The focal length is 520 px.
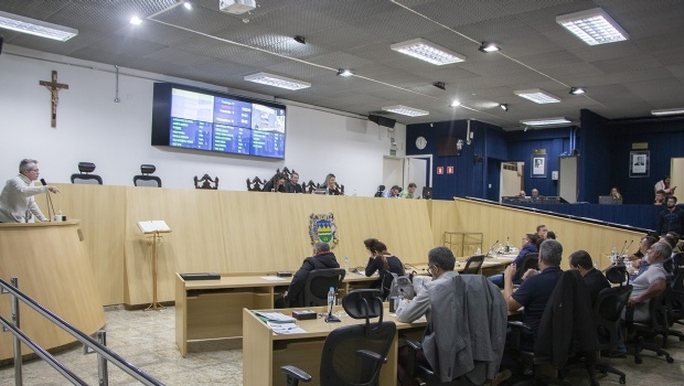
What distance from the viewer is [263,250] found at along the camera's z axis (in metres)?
8.45

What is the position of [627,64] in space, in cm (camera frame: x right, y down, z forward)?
(480, -216, 882)

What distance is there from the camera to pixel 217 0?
6.51 meters

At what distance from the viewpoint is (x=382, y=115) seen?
15023mm

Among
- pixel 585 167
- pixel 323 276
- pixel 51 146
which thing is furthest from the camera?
pixel 585 167

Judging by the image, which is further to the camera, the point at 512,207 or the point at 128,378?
the point at 512,207

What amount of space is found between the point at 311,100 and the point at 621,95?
705 cm

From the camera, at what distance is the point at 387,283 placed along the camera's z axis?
249 inches

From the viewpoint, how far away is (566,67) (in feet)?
29.9

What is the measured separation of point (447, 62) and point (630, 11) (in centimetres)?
303

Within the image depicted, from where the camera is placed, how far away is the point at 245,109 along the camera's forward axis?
461 inches

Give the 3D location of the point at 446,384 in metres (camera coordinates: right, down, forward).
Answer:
(0.72, 1.33, 3.63)

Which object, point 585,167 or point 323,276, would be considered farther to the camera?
point 585,167

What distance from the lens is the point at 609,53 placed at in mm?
8164

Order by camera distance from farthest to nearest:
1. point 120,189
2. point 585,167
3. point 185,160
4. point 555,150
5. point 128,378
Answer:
point 555,150 > point 585,167 > point 185,160 > point 120,189 > point 128,378

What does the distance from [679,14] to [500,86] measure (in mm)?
4357

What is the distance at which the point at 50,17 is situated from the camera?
23.8 feet

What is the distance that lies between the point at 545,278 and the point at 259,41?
5.69 metres

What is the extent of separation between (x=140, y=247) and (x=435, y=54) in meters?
5.48

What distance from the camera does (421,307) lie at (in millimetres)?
3779

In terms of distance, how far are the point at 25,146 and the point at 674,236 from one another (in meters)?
11.4

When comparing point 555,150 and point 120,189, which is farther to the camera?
point 555,150

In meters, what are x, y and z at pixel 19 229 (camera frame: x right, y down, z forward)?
(-3.18, 0.36, 5.16)
